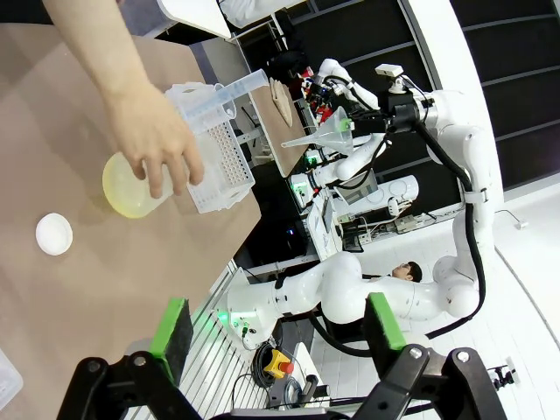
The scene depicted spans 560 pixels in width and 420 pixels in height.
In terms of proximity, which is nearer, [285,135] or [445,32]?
[285,135]

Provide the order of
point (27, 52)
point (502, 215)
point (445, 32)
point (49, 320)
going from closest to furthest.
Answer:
point (49, 320), point (27, 52), point (445, 32), point (502, 215)

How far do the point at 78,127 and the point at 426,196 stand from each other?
497.6cm

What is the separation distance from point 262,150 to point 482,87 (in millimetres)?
3419

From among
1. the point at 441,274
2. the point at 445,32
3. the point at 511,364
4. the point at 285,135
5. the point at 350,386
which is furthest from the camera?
the point at 445,32

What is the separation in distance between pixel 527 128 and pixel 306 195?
13.908ft

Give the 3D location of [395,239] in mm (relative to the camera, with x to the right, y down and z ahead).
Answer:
(1805, 369, 4657)

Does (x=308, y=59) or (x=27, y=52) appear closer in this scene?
(x=27, y=52)

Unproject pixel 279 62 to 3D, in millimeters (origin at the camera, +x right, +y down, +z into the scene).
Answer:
(8, -1954, 3734)

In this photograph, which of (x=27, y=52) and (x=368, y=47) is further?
(x=368, y=47)

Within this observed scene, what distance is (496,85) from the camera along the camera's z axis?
3.60 metres

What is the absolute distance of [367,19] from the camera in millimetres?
3929

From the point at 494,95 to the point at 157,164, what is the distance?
5.00 meters

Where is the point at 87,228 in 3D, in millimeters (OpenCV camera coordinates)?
(-273, 19, 396)

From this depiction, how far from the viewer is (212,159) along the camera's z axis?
808 mm

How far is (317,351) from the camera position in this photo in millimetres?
3219

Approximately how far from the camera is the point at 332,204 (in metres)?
2.88

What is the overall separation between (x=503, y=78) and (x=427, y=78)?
122.8 cm

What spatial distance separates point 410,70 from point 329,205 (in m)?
3.00

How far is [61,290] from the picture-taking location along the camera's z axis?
1.069 ft

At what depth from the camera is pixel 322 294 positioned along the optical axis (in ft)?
2.64

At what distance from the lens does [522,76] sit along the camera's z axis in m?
3.40

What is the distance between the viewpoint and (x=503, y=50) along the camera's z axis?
333.8 centimetres
